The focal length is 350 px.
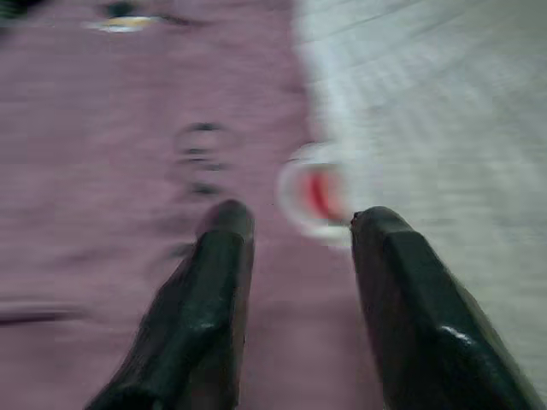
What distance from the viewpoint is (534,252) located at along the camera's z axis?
0.769 feet

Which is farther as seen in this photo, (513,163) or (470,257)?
(513,163)

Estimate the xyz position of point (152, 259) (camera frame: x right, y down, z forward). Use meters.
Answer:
(-0.064, 0.031, 0.183)

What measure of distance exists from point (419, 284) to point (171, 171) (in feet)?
0.69

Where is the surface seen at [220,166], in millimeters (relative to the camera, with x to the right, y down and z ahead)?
(-37, -24, 245)

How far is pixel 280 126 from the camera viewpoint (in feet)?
0.90

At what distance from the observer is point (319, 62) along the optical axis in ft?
1.46

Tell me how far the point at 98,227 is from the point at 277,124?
15.0cm

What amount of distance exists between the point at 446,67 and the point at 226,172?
0.36m

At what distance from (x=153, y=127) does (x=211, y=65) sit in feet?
0.41

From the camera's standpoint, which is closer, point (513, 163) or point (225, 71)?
point (513, 163)

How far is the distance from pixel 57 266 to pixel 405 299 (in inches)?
7.35

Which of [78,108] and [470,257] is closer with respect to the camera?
[470,257]

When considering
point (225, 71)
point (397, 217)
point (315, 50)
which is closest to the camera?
point (397, 217)

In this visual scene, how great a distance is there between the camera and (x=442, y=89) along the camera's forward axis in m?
0.40

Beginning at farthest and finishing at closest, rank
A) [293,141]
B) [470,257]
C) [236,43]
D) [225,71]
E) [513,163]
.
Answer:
1. [236,43]
2. [225,71]
3. [513,163]
4. [293,141]
5. [470,257]

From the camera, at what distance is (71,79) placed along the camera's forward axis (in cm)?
35.6

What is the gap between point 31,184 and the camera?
0.24 meters

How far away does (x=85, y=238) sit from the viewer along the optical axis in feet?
0.66

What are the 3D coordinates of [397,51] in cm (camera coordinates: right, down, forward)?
(17.1, -20.5, 47.5)

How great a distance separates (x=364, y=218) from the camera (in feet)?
0.31

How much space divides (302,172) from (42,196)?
18.3cm

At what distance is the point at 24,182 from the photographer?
241mm
